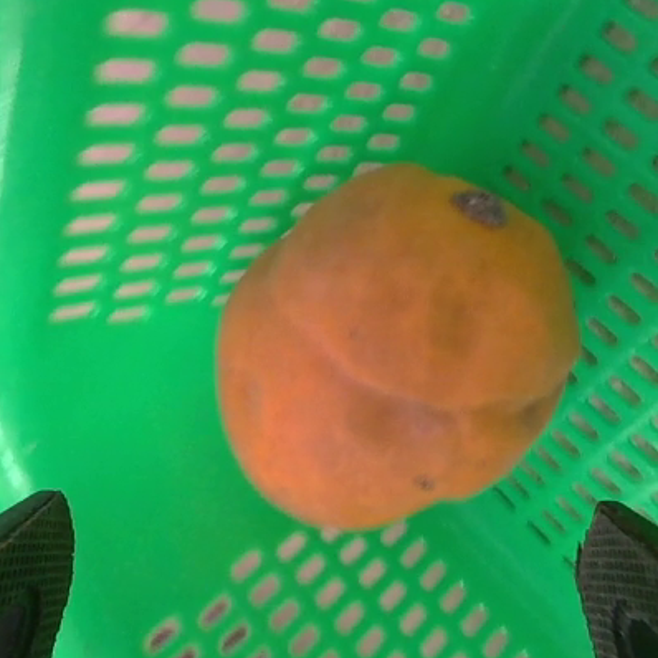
> Ignore everything else; how wide is the orange toy fruit? Roughly is fine.
72 millimeters
> What's the depth of the orange toy fruit in this frame? Roughly is fine.
101 millimeters
